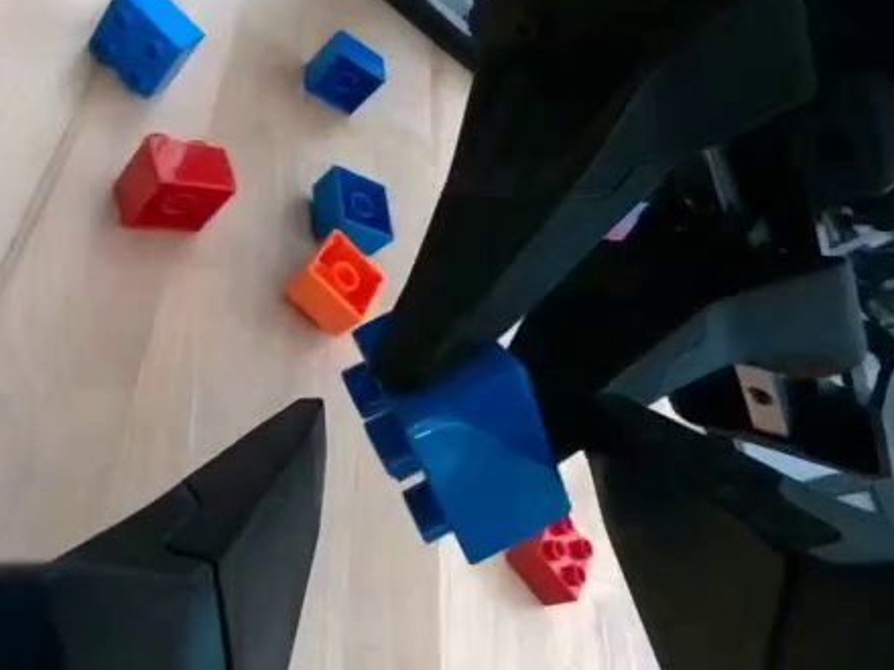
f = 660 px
What would it take, sideways and vertically, for the arm to point at the small blue cube at [348, 68]? -> Left 3.1 cm; up 5.2 cm.
How far laterally do the gripper fingers have to travel to be aligned with the red block at [175, 185]? -> Left 8.3 cm.
With 20 cm more along my pointing direction, would I still be short of the red block at [175, 185]? -> No.
Is it an upward or downward move in the gripper's image to point at the red block at [175, 185]? -> Up.
Along the approach vector, what's the offset from the TCP to the small blue cube at [348, 68]? -> 26.7 cm.
